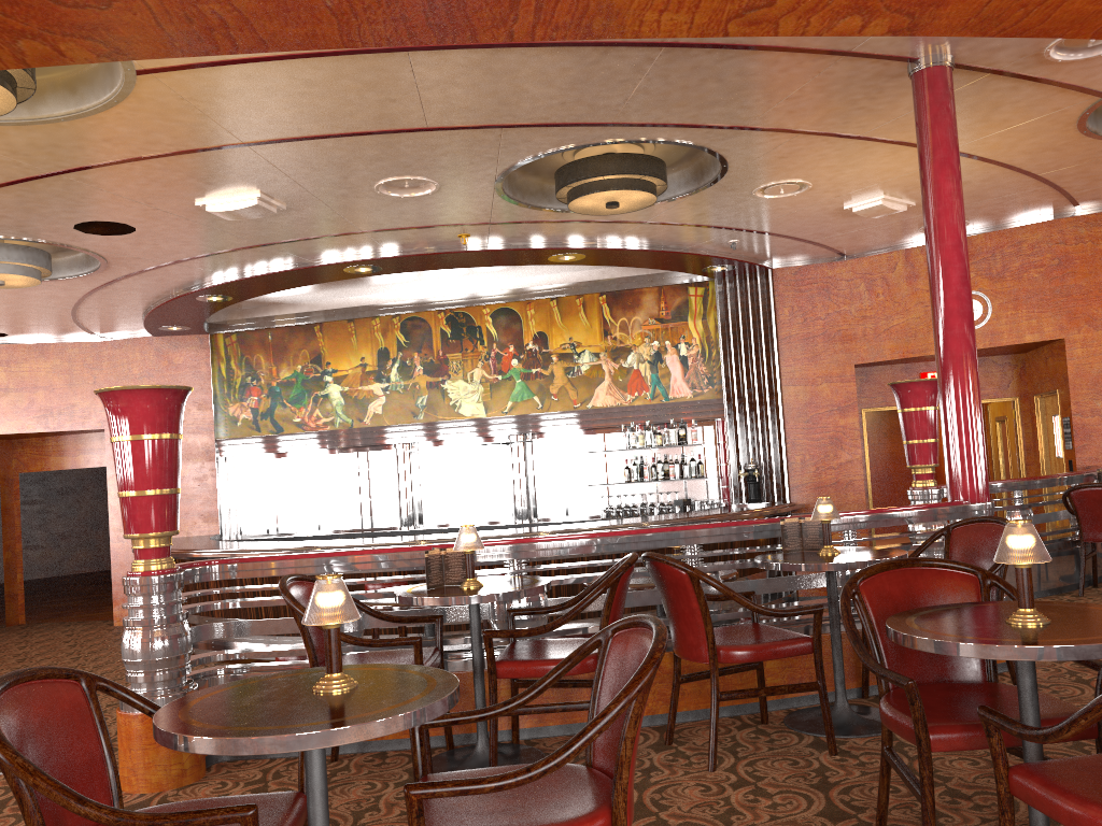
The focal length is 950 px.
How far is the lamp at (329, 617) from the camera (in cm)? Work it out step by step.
Edge pixels: (331, 574), (331, 696)
True size ≈ 27.4 cm
Apparent size = 696 − 574 = 122 px
Distance = focal length × true size / apparent size = 950 × 27.4 / 122 = 213.4 cm
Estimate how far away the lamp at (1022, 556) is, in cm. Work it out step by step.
Edge pixels: (1014, 512), (1038, 629)
True size ≈ 29.3 cm
Apparent size = √((1038 − 1014)² + (629 − 512)²) = 119 px
Distance = focal length × true size / apparent size = 950 × 29.3 / 119 = 233.9 cm
